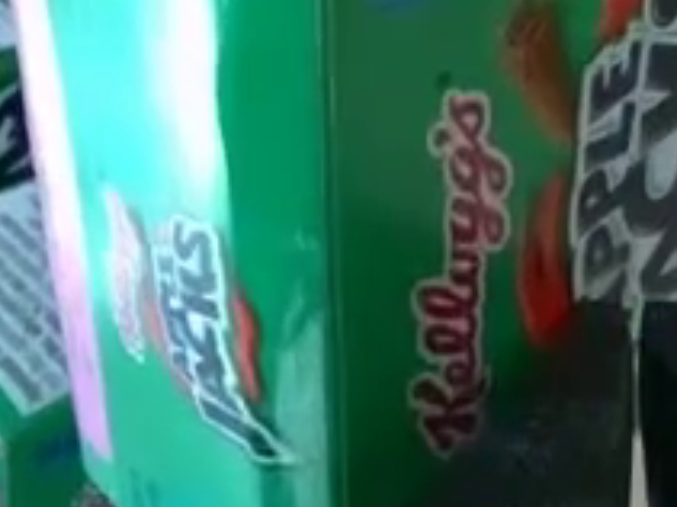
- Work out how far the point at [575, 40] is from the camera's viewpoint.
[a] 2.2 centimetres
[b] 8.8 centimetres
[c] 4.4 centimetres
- [b]
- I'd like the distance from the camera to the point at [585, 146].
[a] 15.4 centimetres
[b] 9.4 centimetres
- [b]
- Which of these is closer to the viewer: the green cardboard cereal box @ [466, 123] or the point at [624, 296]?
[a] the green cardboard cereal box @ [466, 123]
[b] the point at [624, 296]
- [a]
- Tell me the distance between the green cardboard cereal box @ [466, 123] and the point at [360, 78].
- 1.2 centimetres.
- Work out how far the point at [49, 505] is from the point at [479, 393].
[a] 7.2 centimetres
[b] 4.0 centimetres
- [a]
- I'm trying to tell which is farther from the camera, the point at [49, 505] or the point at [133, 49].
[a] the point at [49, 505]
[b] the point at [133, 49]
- [a]
